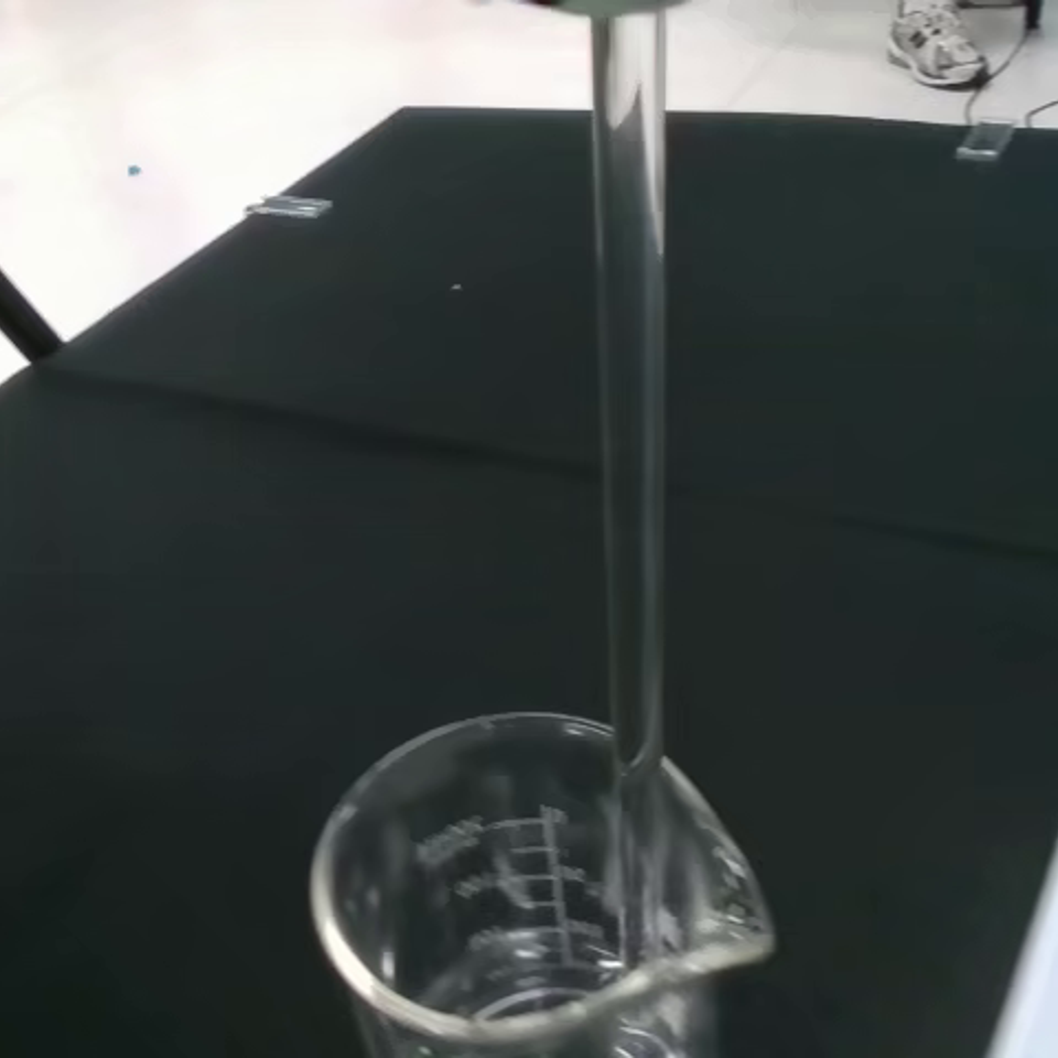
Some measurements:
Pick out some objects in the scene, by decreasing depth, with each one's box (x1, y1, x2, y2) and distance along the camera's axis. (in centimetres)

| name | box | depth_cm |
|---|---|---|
| white sneaker | [888, 0, 987, 88] | 266.7 |
| clear glass beaker | [311, 714, 774, 1058] | 26.7 |

